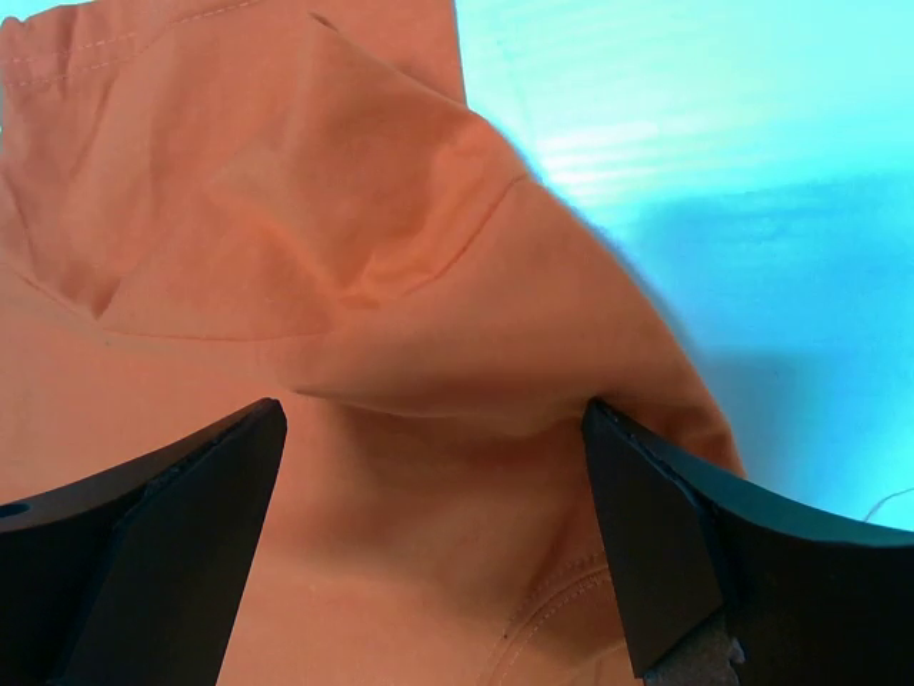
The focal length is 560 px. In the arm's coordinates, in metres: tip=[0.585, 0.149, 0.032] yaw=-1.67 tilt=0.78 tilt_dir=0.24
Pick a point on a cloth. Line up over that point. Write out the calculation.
Cloth: pixel (254, 203)
Where the gripper would land: (443, 406)
Error right in the image ≈ -0.060 m
Error up in the image ≈ 0.056 m
Image right, in the arm's axes = (cos(yaw), sin(yaw)) = (cos(-1.67), sin(-1.67)) = (-0.099, -0.995)
Image up, in the arm's axes = (-sin(yaw), cos(yaw)) = (0.995, -0.099)
Move = error right * image right + error up * image up = -0.060 * (-0.099, -0.995) + 0.056 * (0.995, -0.099) = (0.062, 0.054) m
New position = tip + move = (0.585, 0.149) + (0.062, 0.054) = (0.647, 0.203) m
Distance to move = sqrt(0.062^2 + 0.054^2) = 0.082 m
Lined up before the move (within 0.02 m)? 0.082 >= 0.02, so no
